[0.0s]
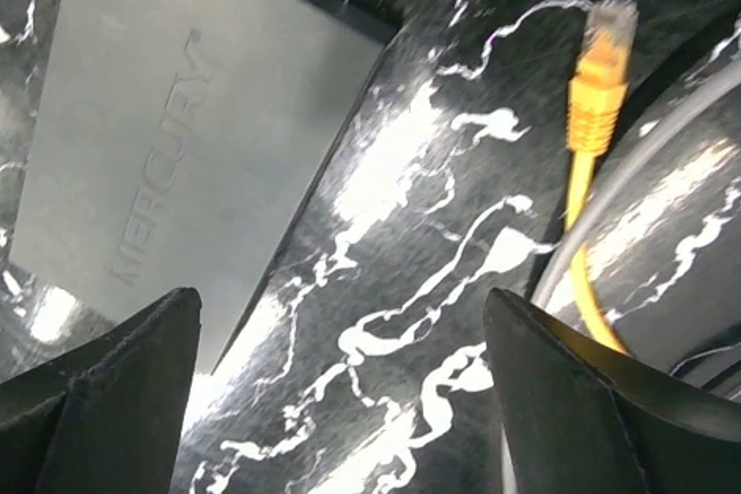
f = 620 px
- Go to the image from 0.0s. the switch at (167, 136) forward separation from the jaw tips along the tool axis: 75 mm.
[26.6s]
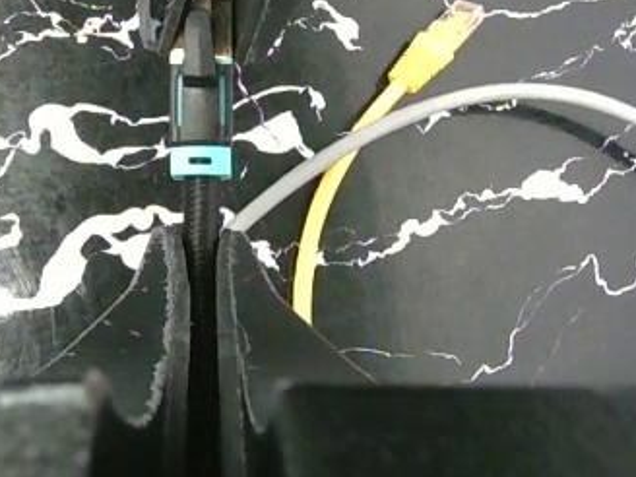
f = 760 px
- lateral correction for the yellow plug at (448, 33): Right.
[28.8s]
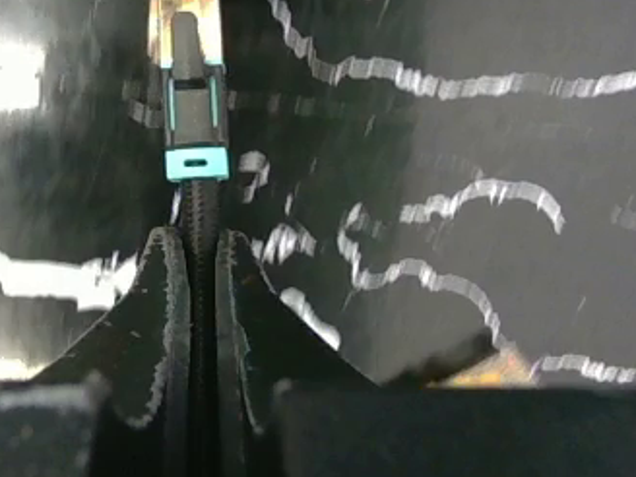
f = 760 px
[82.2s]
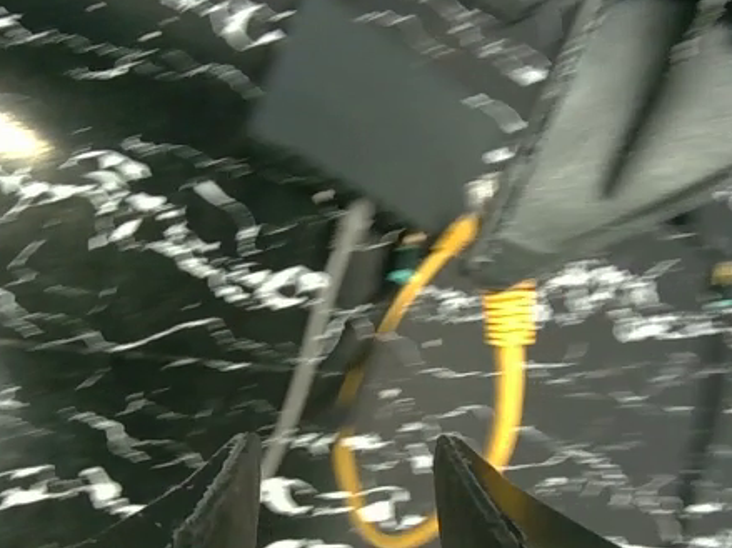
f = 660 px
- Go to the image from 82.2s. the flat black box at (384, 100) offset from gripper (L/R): 21 mm to the right.
